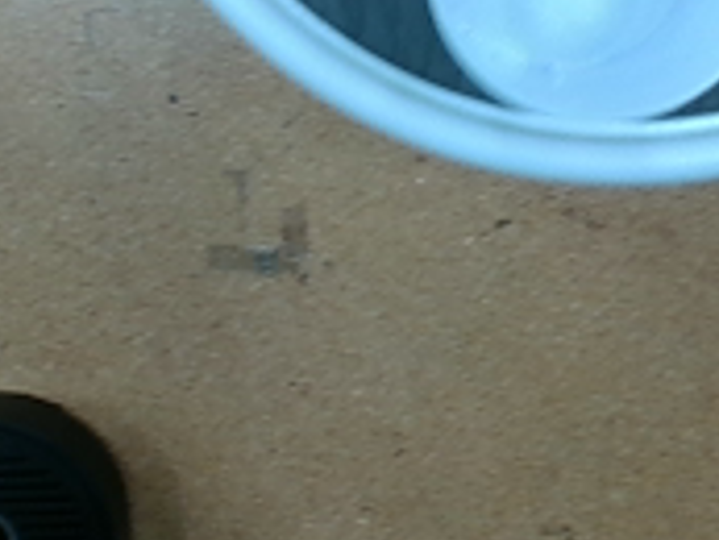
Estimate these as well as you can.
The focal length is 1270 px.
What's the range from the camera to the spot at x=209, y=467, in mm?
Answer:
587 millimeters
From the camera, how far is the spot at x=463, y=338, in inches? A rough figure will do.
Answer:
22 inches
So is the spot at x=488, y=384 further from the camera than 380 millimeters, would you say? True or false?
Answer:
true
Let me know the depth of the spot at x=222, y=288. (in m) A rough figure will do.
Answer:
0.56 meters
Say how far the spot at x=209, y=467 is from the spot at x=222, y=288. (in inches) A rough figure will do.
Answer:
3 inches
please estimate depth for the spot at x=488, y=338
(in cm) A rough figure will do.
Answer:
56 centimeters
